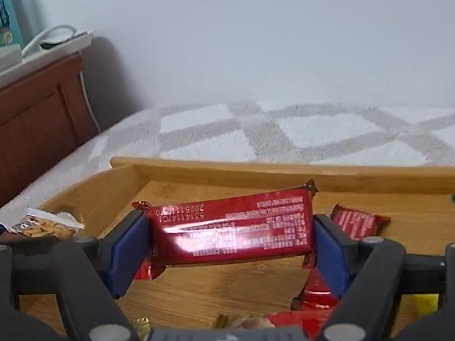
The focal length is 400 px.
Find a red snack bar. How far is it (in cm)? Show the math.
Location: (265, 225)
Opposite edges: (153, 236), (311, 217)
Apparent size = √((311 - 153)² + (236 - 217)²) = 159 px
Real size ≈ 5.7 cm
Depth = focal length · real size / apparent size = 400 · 5.7 / 159 = 14.3 cm
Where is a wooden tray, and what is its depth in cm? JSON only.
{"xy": [415, 196], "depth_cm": 25.0}
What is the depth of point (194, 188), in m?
0.32
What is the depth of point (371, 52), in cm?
47.4
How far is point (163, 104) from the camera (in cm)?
64.3
